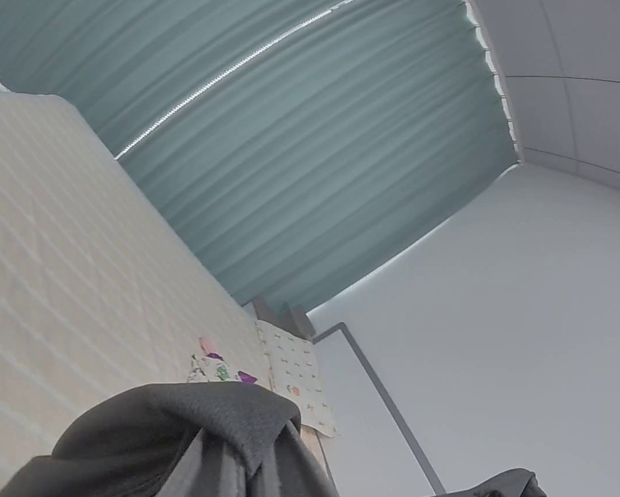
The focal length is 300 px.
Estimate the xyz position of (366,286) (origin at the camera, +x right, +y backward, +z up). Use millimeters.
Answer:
(415, -2217, -274)

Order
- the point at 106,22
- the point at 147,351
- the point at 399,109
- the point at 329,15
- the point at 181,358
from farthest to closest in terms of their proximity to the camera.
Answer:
the point at 399,109, the point at 329,15, the point at 106,22, the point at 181,358, the point at 147,351

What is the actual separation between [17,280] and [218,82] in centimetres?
150.0

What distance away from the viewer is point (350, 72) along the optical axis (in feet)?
5.612

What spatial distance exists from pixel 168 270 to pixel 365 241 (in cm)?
149.2

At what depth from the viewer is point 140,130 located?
146.2cm

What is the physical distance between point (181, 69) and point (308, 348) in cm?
182.9

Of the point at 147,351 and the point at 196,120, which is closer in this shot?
the point at 147,351

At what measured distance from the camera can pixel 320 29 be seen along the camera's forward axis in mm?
1556

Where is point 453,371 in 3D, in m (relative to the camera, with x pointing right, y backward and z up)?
(0.745, -1.427, -0.602)

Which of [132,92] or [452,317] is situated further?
[452,317]

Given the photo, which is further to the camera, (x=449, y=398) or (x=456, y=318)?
(x=456, y=318)

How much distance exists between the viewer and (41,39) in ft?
3.453

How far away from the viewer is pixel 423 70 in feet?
6.052

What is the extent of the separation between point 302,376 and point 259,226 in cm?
95.8

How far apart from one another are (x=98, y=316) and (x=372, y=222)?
1.891 m

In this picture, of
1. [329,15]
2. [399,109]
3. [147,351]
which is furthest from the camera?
[399,109]

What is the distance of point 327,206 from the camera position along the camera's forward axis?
2015mm

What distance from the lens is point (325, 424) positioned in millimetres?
1396

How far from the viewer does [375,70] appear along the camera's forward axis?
5.744 feet

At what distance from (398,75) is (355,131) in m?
0.479

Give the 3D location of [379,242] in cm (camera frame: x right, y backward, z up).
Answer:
(51.4, -225.5, 4.1)

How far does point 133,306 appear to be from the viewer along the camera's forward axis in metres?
0.716
